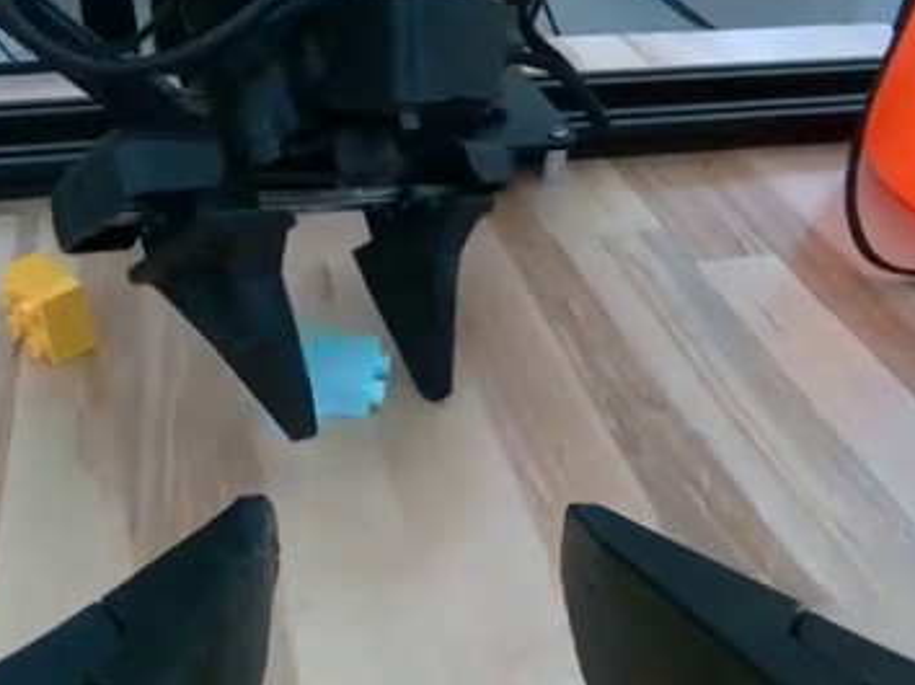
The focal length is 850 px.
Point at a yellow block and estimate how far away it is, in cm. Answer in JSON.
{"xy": [45, 301], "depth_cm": 31.9}
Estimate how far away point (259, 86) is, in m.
0.27
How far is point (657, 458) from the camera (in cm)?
30.9
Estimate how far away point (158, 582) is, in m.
0.08
